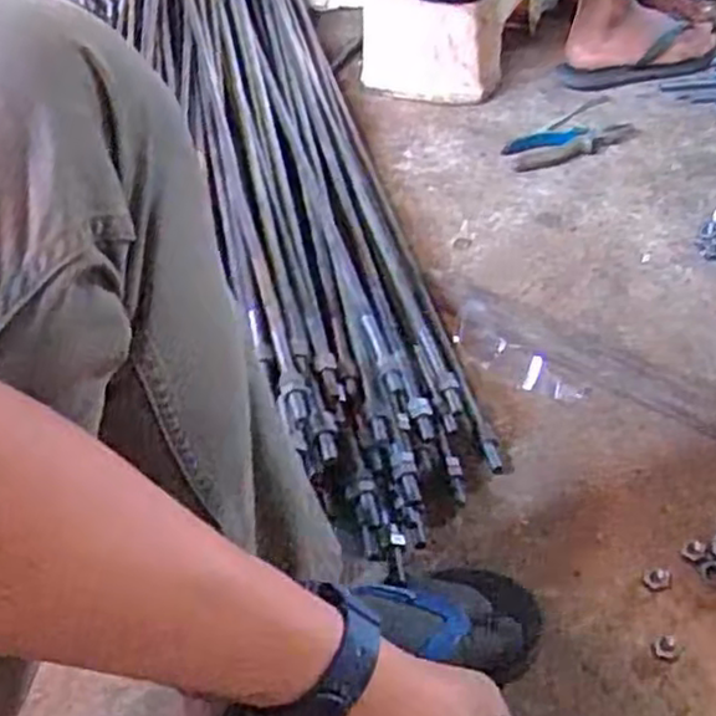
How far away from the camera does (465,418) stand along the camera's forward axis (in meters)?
0.750

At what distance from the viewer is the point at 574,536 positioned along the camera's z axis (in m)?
0.689

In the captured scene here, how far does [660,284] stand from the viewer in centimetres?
89.5

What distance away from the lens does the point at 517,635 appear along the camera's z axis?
607 mm

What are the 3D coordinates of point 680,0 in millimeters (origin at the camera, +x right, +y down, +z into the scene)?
(504, -559, 1284)

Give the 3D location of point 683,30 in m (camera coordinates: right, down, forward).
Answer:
(0.465, -0.469, 1.177)

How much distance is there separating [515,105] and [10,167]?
0.973 meters

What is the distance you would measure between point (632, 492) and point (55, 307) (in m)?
0.545

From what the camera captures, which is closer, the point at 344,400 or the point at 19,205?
the point at 19,205

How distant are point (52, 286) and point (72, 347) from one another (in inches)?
1.03

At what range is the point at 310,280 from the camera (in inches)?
32.90

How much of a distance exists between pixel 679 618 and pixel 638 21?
90.8 cm

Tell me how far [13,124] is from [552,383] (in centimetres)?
58.9

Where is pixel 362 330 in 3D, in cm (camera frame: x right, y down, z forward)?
(0.4, -2.5, 75.4)

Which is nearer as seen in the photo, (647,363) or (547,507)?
(547,507)

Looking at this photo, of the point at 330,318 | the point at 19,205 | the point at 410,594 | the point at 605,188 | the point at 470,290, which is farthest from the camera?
the point at 605,188

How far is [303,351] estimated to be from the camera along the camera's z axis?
714 mm

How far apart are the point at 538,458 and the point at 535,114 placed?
58.2 centimetres

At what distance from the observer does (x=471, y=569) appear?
670 mm

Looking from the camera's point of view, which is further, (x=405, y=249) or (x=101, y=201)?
(x=405, y=249)

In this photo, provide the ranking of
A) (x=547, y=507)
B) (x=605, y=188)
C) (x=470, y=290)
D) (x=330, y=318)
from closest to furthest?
(x=547, y=507), (x=330, y=318), (x=470, y=290), (x=605, y=188)

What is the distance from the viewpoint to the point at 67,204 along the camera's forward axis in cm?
32.5

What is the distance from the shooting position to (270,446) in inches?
20.08
